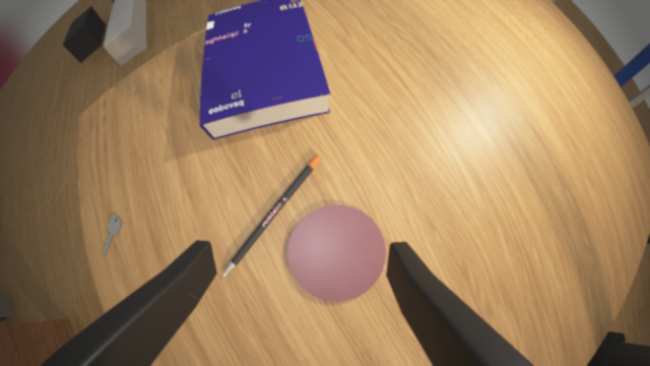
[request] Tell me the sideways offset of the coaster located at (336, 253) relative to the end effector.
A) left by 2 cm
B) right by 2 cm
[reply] B
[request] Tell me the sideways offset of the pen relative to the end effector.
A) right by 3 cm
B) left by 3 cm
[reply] B
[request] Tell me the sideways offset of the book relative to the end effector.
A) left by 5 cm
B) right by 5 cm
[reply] A
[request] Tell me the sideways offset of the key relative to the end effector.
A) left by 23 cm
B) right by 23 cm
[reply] A
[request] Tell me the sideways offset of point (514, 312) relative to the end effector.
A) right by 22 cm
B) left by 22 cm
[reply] A
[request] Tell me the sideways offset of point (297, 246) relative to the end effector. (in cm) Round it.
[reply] left by 1 cm
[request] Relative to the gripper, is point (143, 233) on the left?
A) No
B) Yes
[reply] B
